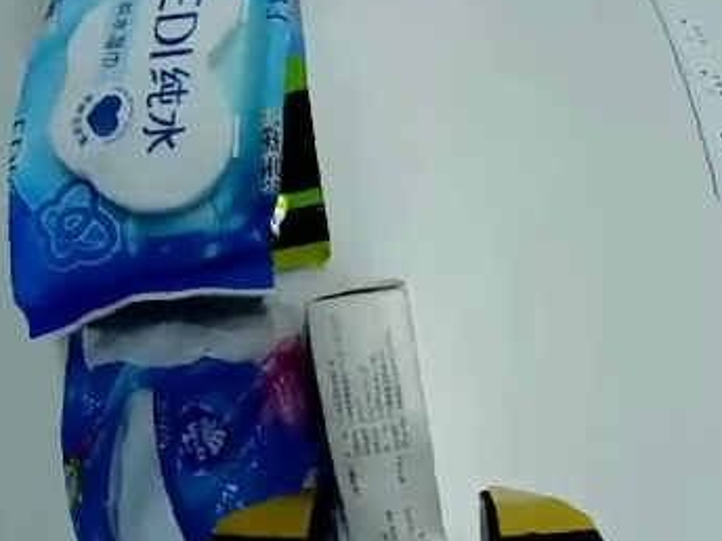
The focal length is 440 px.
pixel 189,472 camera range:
11.1 cm.
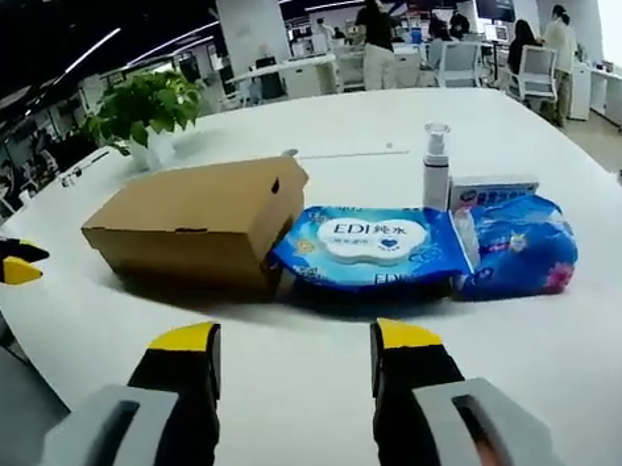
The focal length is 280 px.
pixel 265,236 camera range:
26.1 cm.
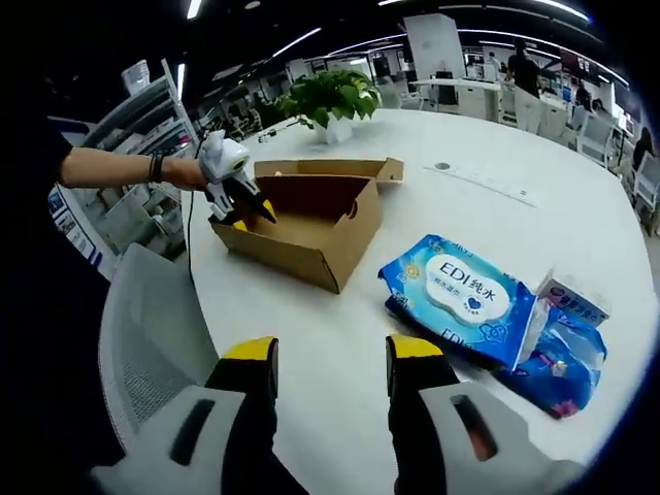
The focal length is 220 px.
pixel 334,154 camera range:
67.3 cm.
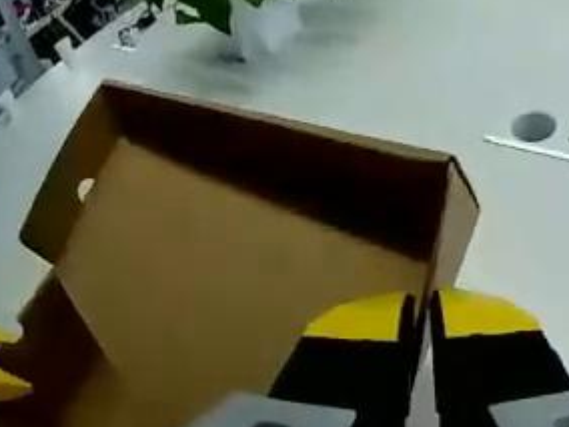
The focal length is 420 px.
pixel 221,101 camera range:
59.3 cm.
